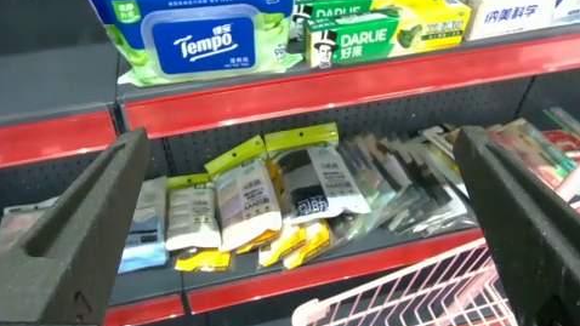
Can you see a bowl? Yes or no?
No

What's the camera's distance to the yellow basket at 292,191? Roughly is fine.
Yellow basket not found

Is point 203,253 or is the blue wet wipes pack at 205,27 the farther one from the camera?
Point 203,253

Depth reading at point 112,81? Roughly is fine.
17 inches

